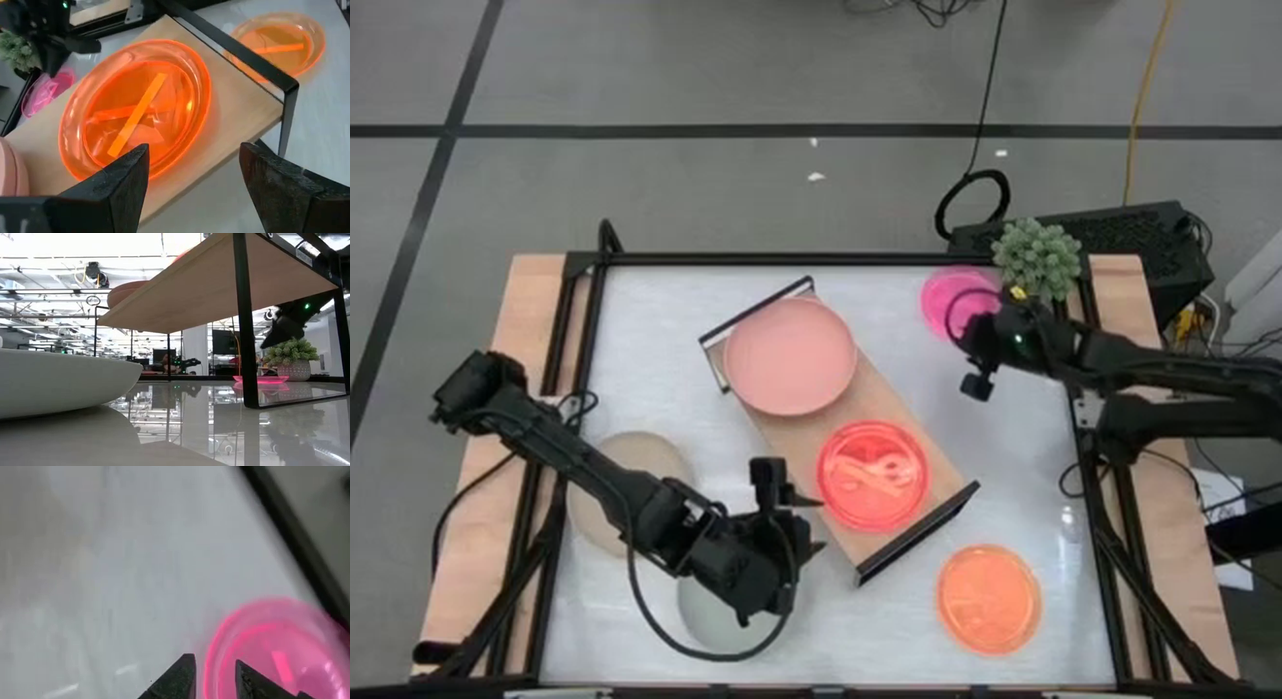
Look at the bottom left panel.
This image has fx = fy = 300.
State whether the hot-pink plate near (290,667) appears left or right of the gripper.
right
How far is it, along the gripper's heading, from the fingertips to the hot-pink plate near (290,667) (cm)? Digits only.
10.5
